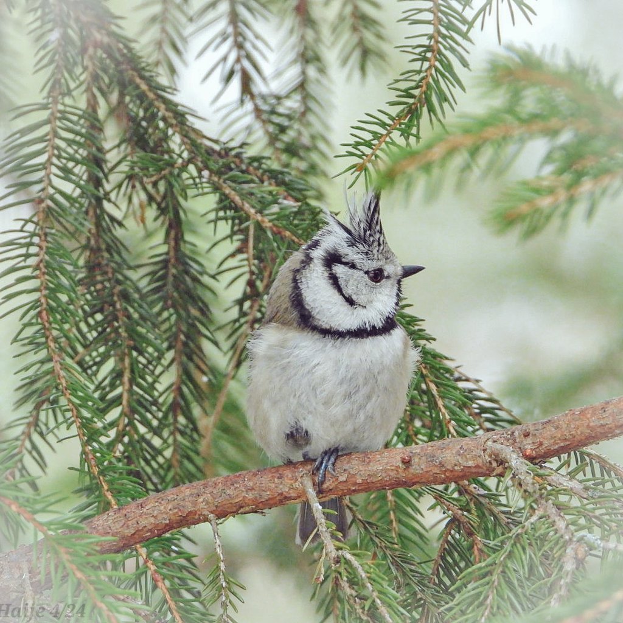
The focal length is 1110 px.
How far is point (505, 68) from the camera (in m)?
0.36
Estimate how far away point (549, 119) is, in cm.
35.2
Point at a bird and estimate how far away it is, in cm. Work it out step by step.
Location: (331, 353)
Endpoints: (299, 542), (368, 193)
Size in the image = √((368 - 299)² + (542 - 193)²) = 356 px
True size ≈ 11.5 cm
Depth = focal length × true size / size in the image = 1110 × 11.5 / 356 = 35.9 cm
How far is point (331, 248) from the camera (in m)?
0.37
